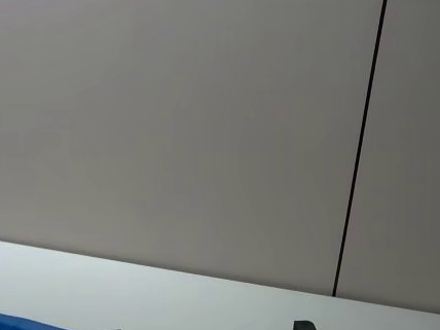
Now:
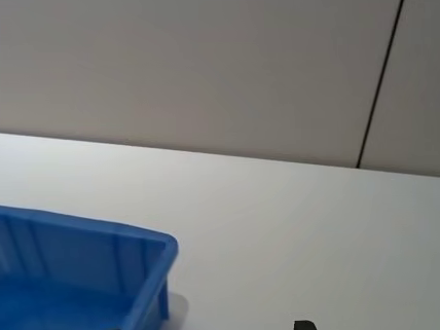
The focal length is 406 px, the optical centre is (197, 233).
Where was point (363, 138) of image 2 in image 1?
[335, 268]
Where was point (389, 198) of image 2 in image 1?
[357, 327]
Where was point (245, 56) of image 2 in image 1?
[228, 194]
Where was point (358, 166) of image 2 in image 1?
[333, 294]
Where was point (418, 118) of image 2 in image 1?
[383, 254]
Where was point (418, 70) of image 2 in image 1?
[377, 213]
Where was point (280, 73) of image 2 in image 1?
[258, 210]
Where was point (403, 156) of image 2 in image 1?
[374, 287]
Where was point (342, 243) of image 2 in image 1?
out of view
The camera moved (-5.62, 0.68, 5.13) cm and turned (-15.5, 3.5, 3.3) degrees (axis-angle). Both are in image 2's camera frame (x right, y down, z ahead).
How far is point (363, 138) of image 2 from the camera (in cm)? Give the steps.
Same point in image 1: (335, 268)
Lens distortion: small
Corrected for the turn = (335, 268) rotated by (15.5, -3.5, -3.3) degrees = (308, 150)
Disparity in x = 308 − 363 = -55 px
Pixels from centre = 308 − 197 = 111 px
Depth = (focal length × move right − pixels from centre × move ahead) ÷ disparity = (406 × (-5.62) − 111 × 5.13) ÷ (-55) = (-2281.72 − 569.43) ÷ (-55) = -2851.15 ÷ (-55) = 51.8 cm
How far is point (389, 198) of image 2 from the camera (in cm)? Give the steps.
Same point in image 1: (357, 327)
Lens distortion: small
Corrected for the turn = (357, 327) rotated by (15.5, -3.5, -3.3) degrees = (328, 207)
Disparity in x = 328 − 389 = -61 px
Pixels from centre = 328 − 197 = 131 px
Depth = (focal length × move right − pixels from centre × move ahead) ÷ disparity = (406 × (-5.62) − 131 × 5.13) ÷ (-61) = (-2281.72 − 672.03) ÷ (-61) = -2953.75 ÷ (-61) = 48.4 cm
